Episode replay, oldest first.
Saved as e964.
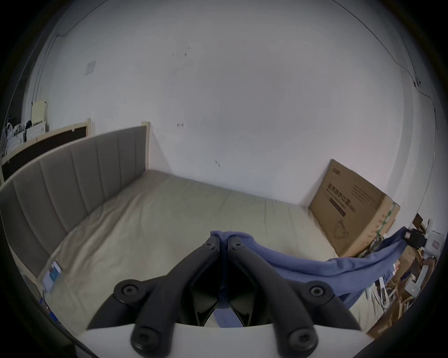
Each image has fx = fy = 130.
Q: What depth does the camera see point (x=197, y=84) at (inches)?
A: 29 in
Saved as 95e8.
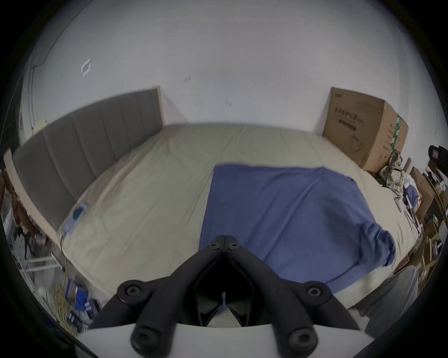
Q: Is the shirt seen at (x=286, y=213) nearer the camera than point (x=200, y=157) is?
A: Yep
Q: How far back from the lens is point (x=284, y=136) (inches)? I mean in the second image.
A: 32 in
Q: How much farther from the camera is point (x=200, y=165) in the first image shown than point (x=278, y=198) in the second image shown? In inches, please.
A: 25 in
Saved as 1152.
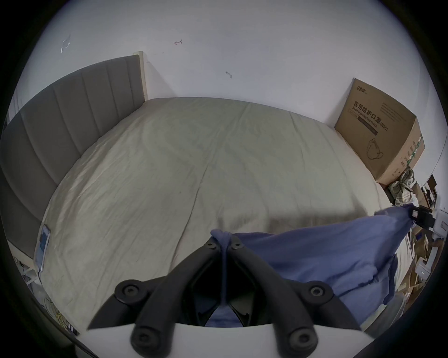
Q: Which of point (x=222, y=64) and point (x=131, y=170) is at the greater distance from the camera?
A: Point (x=222, y=64)
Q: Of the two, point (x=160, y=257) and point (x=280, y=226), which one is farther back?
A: Point (x=280, y=226)
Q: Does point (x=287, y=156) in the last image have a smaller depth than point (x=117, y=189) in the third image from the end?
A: Yep
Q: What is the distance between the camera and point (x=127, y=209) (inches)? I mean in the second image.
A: 13 in
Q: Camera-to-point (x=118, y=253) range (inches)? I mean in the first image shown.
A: 14 in
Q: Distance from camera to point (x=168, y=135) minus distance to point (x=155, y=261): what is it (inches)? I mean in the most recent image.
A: 12 in
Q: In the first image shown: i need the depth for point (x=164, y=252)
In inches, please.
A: 17 in
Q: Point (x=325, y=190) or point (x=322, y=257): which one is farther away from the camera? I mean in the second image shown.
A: Point (x=325, y=190)
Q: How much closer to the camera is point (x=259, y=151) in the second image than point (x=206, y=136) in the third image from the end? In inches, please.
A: 11 in
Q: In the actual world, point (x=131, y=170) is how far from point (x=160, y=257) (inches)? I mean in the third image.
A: 11 in
